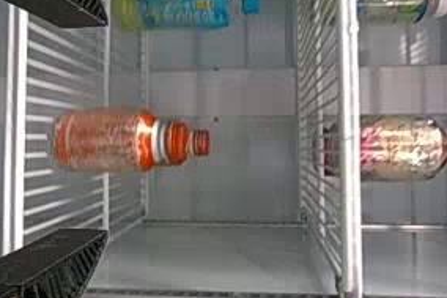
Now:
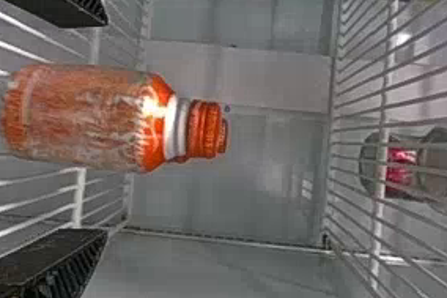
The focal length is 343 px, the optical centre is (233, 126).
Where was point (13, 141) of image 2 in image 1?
[62, 160]
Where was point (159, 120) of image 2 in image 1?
[147, 138]
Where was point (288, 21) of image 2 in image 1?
[258, 43]
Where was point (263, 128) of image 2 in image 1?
[246, 132]
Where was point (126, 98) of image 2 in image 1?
[126, 126]
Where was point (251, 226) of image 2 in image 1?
[245, 212]
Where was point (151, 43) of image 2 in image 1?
[150, 75]
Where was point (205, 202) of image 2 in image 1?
[206, 196]
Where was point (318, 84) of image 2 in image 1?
[286, 92]
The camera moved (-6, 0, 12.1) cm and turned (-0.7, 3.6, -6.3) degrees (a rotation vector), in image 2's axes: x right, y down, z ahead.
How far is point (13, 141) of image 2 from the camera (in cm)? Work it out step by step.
Same point in image 1: (62, 160)
Lens distortion: small
Corrected for the turn = (62, 160) rotated by (0.7, -3.6, 6.3) degrees = (32, 136)
Disparity in x = 32 - 13 = 19 px
Pixels from centre = 32 - 233 = -201 px
Depth = (focal length * move right - pixels from centre * move ahead) / disparity = (343 * (-6) - (-201) * 12.1) / 19 = (-2058 - (-2432.1)) / 19 = 374.1 / 19 = 19.7 cm
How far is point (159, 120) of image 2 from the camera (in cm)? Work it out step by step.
Same point in image 1: (147, 138)
Lens distortion: small
Corrected for the turn = (147, 138) rotated by (0.7, -3.6, 6.3) degrees = (123, 123)
Disparity in x = 123 - 159 = -36 px
Pixels from centre = 123 - 233 = -110 px
Depth = (focal length * move right - pixels from centre * move ahead) / disparity = (343 * (-6) - (-110) * 12.1) / (-36) = (-2058 - (-1331)) / (-36) = -727 / (-36) = 20.2 cm
